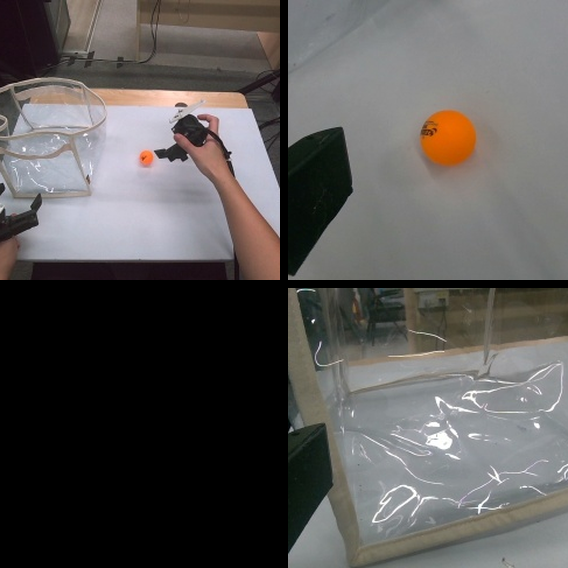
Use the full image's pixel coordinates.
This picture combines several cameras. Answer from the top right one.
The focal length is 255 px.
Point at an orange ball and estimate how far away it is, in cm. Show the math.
Location: (447, 138)
Edge pixels: (420, 138), (476, 138)
Apparent size = 476 − 420 = 56 px
Actual size ≈ 3.8 cm
Depth = focal length × actual size / apparent size = 255 × 3.8 / 56 = 17.3 cm
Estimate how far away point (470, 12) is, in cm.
25.2
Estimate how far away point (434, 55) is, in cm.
23.7
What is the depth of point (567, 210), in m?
0.179
